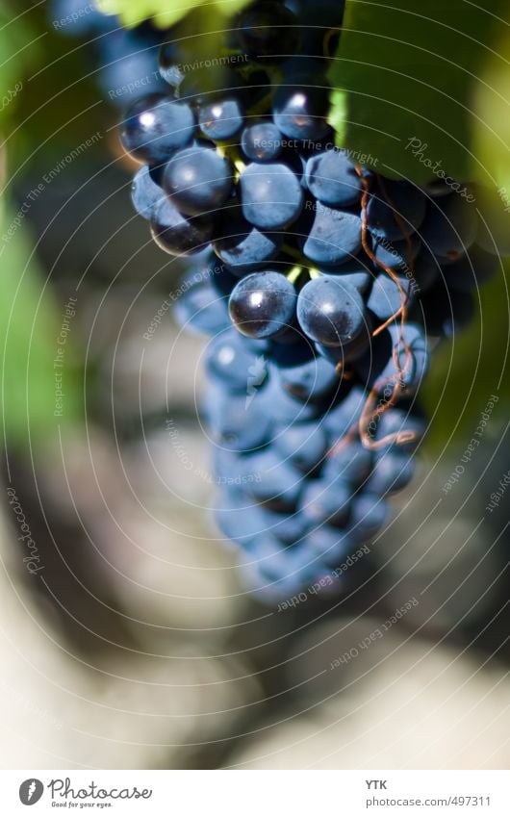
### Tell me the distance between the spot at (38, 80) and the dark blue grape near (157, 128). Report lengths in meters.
around 0.047 m

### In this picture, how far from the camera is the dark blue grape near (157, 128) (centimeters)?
around 21.4 cm

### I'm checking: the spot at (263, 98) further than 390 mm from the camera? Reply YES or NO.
NO

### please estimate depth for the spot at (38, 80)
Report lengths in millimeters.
around 245 mm

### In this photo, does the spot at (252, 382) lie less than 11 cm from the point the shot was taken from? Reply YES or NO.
NO

